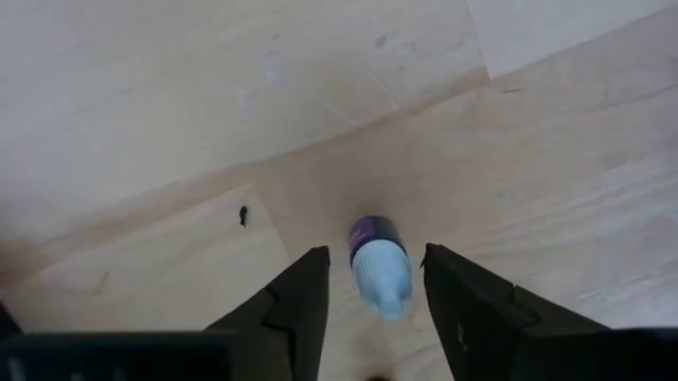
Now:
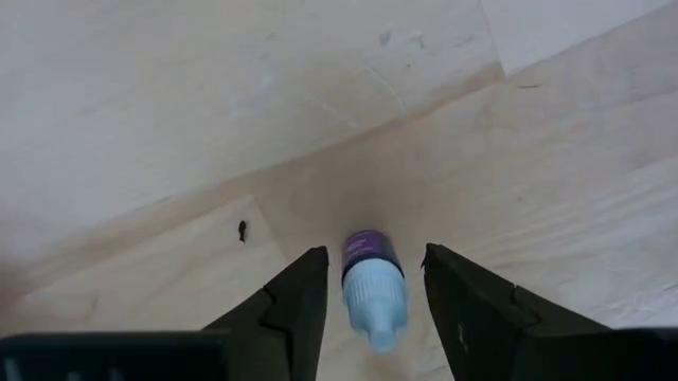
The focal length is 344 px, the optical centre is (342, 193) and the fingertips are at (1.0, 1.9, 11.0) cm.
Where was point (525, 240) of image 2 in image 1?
[508, 232]
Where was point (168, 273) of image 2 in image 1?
[173, 253]
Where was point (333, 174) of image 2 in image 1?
[331, 165]
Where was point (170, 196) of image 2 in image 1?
[177, 181]
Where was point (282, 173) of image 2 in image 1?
[282, 163]
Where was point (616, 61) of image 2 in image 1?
[590, 71]
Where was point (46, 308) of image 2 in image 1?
[59, 282]
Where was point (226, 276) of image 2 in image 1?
[226, 257]
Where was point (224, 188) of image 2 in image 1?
[227, 176]
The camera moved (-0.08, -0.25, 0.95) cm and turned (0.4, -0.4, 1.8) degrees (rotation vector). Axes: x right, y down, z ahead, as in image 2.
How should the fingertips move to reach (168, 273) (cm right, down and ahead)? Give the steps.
In image 1: (173, 253)
Lens distortion: small
With the camera's turn undone = (173, 253) rotated by (-0.4, 0.4, -1.8) degrees = (178, 261)
Parallax in y = 261 - 273 = -12 px
Pixels from centre = 261 - 193 = 68 px
Depth = (focal length * move down - pixels from centre * move ahead) / parallax = (344 * (-0.25) - 68 * 0.95) / (-12) = (-86 - 64.6) / (-12) = -150.6 / (-12) = 12.5 cm
Right of the camera = (x - centre x) * depth / focal length = (168 - 342) * 12.5 / 344 = -6.3 cm
Down from the camera = (y - centre y) * depth / focal length = (273 - 193) * 12.5 / 344 = 2.9 cm
From the fingertips = (right, down, depth) - fingertips = (-6.3, 2.9, 12.5) - (1.0, 1.9, 11.0) = (-7.3, 1.0, 1.5) cm
Would the fingertips close on that exact spot? no
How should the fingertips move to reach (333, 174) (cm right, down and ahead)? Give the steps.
In image 1: (331, 165)
Lens distortion: small
With the camera's turn undone = (331, 165) rotated by (-0.4, 0.4, -1.8) degrees = (333, 168)
Parallax in y = 168 - 174 = -6 px, too small to triangulate
Estimated depth ≈ 11.1 cm
Right of the camera = (x - centre x) * depth / focal length = (333 - 342) * 11.1 / 344 = -0.3 cm
Down from the camera = (y - centre y) * depth / focal length = (174 - 193) * 11.1 / 344 = -0.6 cm
From the fingertips = (right, down, depth) - fingertips = (-0.3, -0.6, 11.1) - (1.0, 1.9, 11.0) = (-1.3, -2.5, 0.1) cm
Would the fingertips close on that exact spot? no
